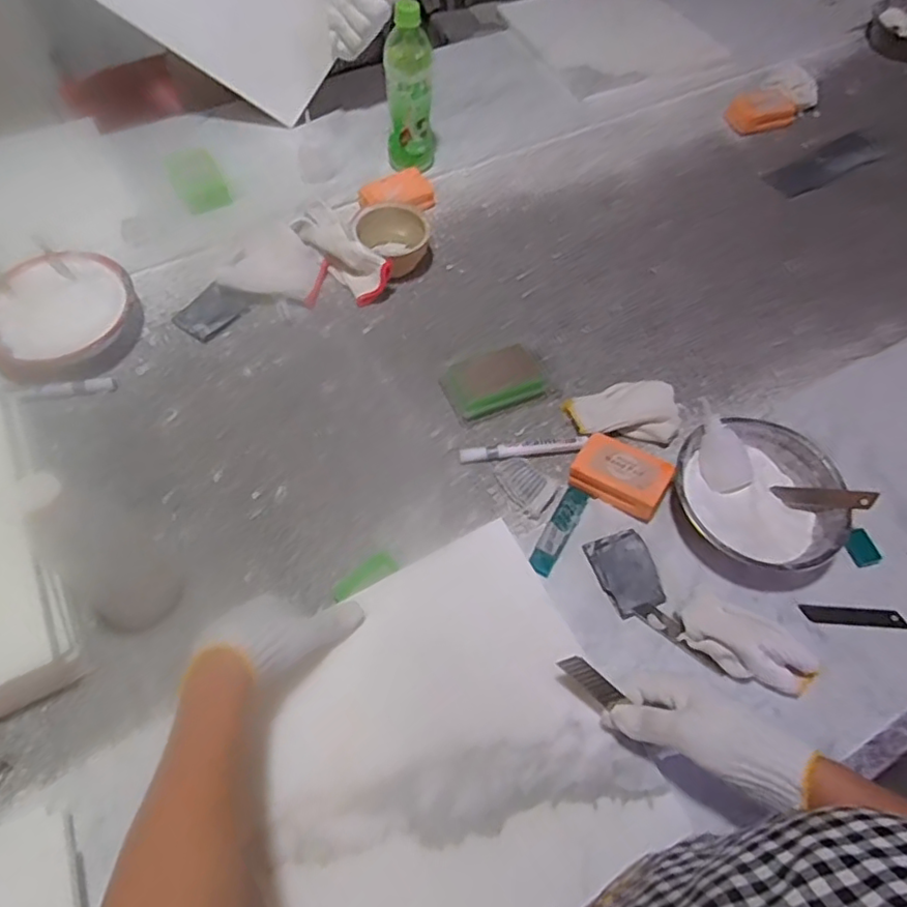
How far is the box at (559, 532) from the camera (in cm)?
62.9
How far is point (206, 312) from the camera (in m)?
0.758
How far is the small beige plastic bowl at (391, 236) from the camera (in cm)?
81.7
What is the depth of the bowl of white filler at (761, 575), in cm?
64.3
